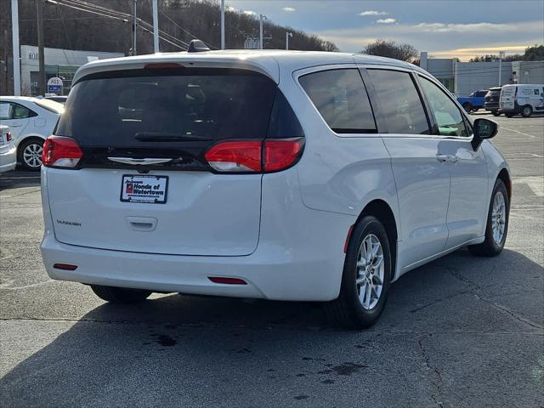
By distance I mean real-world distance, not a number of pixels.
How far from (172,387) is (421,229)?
2495 mm

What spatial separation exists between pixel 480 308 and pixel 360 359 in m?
1.51

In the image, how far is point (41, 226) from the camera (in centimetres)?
909

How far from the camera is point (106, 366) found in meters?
4.29

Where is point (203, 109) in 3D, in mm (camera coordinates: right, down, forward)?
(-400, -555, 4340)

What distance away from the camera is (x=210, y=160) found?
4242mm

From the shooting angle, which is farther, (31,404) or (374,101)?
(374,101)

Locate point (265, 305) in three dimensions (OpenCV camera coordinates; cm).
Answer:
(-5, 77, 560)

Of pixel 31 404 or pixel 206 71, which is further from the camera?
pixel 206 71

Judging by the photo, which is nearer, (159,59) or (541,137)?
(159,59)

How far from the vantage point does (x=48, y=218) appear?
4.80 meters

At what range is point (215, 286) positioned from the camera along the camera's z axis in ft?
14.1

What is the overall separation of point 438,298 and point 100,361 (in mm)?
2712

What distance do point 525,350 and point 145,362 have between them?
231 cm

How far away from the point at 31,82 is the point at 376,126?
70.3 m

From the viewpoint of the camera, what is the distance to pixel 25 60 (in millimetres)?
70062

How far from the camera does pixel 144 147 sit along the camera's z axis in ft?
14.4

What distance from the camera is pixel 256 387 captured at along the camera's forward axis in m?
3.96

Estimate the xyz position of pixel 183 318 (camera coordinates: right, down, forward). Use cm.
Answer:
(-63, 81, 528)

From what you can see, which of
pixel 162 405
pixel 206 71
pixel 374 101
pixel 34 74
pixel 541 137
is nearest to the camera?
pixel 162 405

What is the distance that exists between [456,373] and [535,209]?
6863mm

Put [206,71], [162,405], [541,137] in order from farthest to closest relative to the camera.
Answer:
[541,137]
[206,71]
[162,405]

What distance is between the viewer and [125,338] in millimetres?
4820
